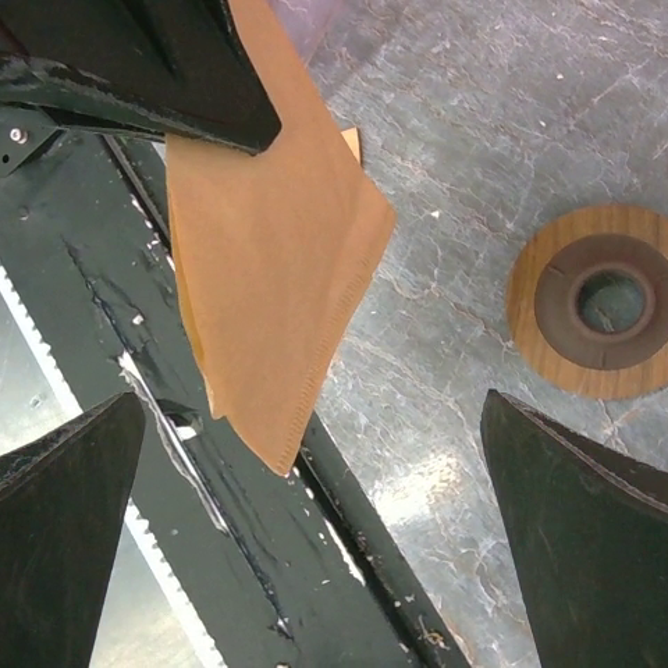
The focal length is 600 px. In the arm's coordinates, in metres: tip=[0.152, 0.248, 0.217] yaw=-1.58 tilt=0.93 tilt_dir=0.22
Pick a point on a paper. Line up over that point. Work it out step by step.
Paper: at (281, 216)
Where the gripper would land: (419, 366)
Offset right in the picture ~ -0.014 m
Offset up in the picture ~ 0.053 m
Picture right, in the arm's axes = (cos(yaw), sin(yaw)) = (cos(-1.58), sin(-1.58)) = (-0.009, -1.000)
Picture up, in the arm's axes = (-sin(yaw), cos(yaw)) = (1.000, -0.009)
Move = offset right * picture right + offset up * picture up = -0.014 * (-0.009, -1.000) + 0.053 * (1.000, -0.009) = (0.053, 0.014) m
Target = tip + move = (0.152, 0.248) + (0.053, 0.014) = (0.205, 0.262) m
Length of the move = sqrt(0.053**2 + 0.014**2) = 0.055 m
Lined up before the move (within 0.02 m)? 0.055 >= 0.02, so no
